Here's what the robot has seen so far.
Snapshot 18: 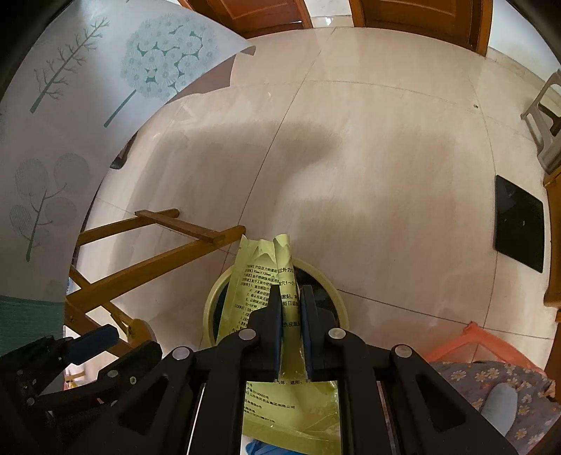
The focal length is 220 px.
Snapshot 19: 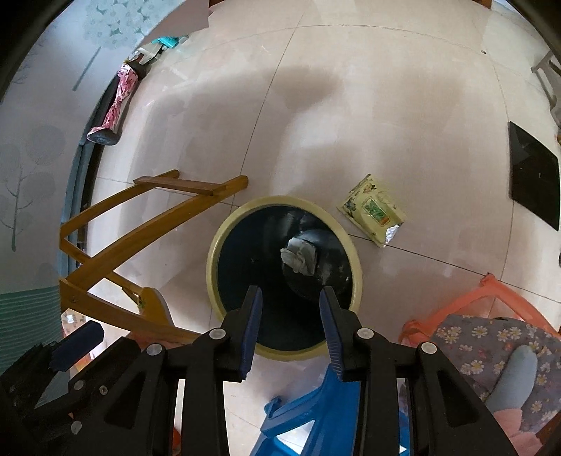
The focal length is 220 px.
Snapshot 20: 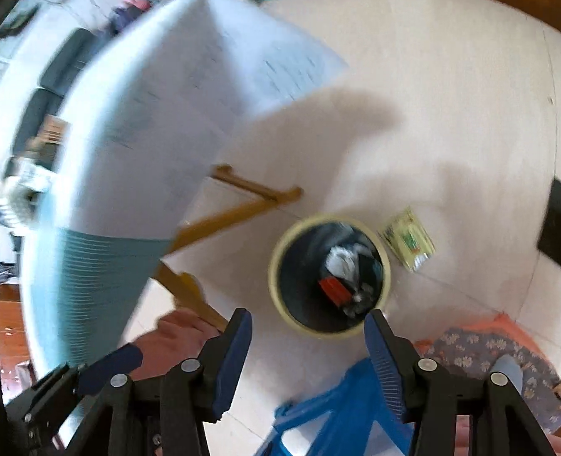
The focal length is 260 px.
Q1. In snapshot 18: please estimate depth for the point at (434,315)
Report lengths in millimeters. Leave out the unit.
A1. 324

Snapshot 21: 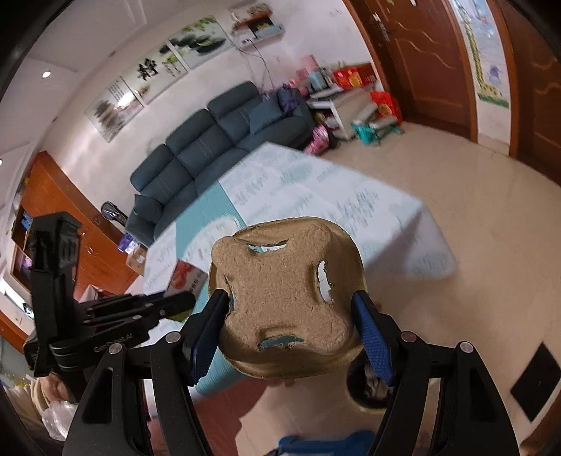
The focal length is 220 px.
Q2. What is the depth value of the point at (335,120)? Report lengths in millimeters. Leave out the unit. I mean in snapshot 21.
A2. 1847

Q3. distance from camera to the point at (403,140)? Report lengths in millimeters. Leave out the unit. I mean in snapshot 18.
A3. 396

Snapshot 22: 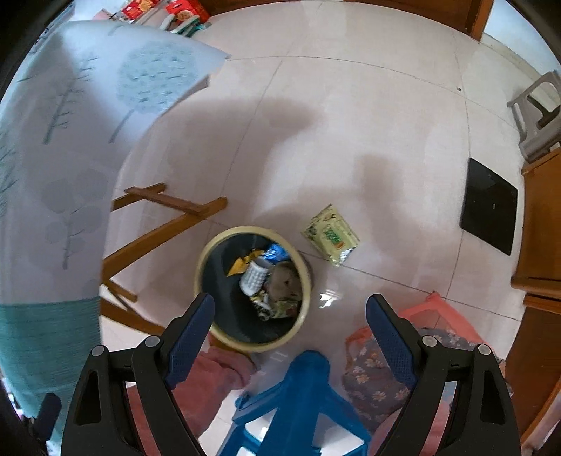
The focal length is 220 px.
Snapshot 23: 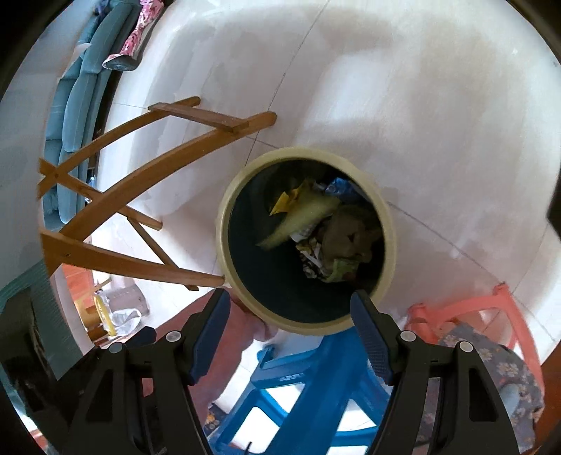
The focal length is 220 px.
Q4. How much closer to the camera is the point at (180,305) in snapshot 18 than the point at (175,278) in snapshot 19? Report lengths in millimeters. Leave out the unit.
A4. 134

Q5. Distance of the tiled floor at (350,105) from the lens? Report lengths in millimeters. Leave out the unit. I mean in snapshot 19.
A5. 479

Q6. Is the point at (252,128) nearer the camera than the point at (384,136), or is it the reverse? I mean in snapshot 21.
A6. point at (384,136)

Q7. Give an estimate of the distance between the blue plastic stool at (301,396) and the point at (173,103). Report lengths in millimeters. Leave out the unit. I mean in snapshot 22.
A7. 589

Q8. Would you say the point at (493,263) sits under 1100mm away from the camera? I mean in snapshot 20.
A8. yes

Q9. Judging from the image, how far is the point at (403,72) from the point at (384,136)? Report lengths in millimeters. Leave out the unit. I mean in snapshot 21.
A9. 786

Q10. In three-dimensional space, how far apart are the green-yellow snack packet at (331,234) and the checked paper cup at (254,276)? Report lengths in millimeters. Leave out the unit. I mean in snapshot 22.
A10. 240

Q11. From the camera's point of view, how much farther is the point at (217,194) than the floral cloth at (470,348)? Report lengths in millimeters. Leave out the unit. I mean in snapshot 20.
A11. 699

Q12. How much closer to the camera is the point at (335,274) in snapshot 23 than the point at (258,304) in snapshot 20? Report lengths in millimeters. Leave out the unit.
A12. 446

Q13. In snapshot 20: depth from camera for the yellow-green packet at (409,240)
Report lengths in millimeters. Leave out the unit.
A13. 627

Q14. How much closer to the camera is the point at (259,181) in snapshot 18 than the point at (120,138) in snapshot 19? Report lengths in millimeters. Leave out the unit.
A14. 422

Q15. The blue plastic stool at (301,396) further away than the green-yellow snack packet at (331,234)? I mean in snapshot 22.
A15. no

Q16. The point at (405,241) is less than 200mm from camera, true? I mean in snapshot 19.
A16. no

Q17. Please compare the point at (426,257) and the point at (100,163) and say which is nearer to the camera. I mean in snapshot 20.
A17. point at (100,163)

